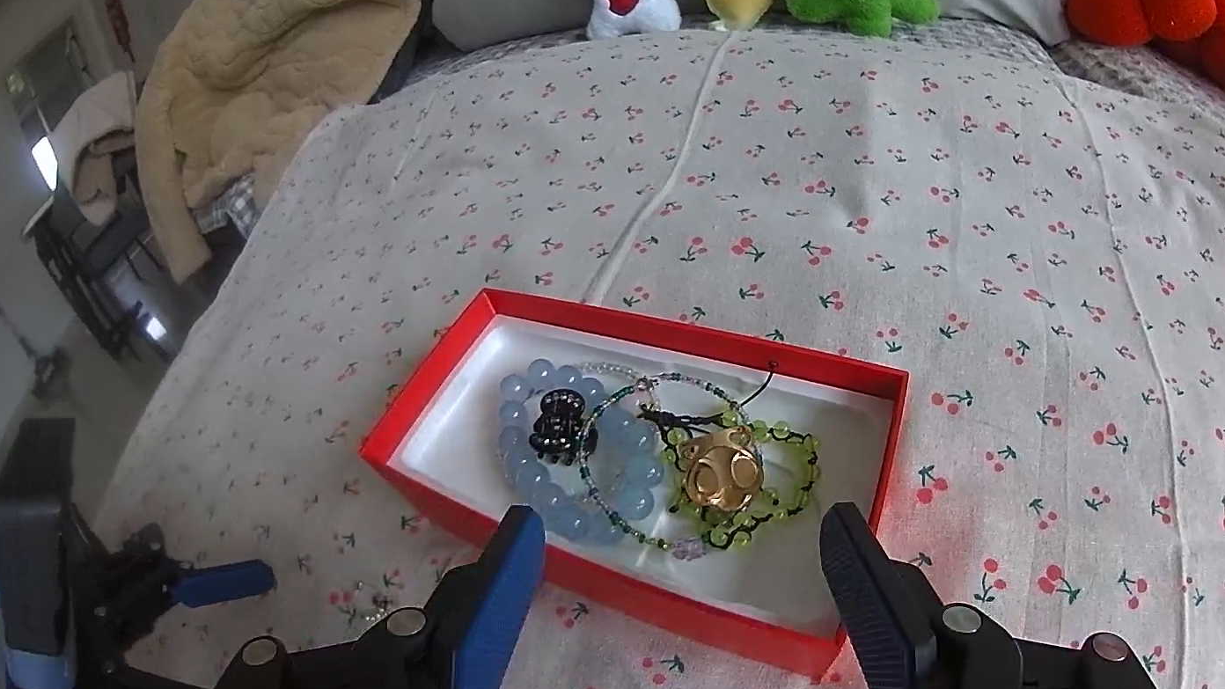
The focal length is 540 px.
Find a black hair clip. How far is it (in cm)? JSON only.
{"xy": [554, 430], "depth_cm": 18.1}
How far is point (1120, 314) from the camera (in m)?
0.222
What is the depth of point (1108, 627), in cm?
13.6
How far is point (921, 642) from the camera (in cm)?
6.8
